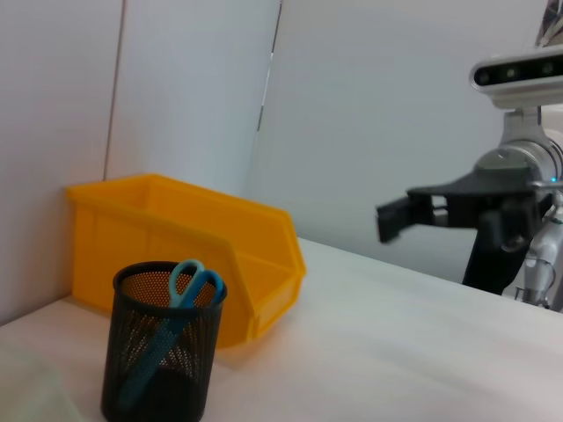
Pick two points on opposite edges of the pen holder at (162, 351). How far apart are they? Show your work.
Physical size ≈ 7.4 cm
Opposite edges: (109, 338), (213, 349)
Apparent size = √((213 − 109)² + (349 − 338)²) = 105 px
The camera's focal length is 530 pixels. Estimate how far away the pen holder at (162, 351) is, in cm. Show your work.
Distance from the camera = focal length × physical size / apparent size = 530 × 7.4 / 105 = 37.4 cm
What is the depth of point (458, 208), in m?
0.38
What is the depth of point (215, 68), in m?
0.74
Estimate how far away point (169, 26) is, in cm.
60.8
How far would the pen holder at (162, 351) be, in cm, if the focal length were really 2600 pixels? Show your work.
Distance from the camera = focal length × physical size / apparent size = 2600 × 7.4 / 105 = 183.2 cm
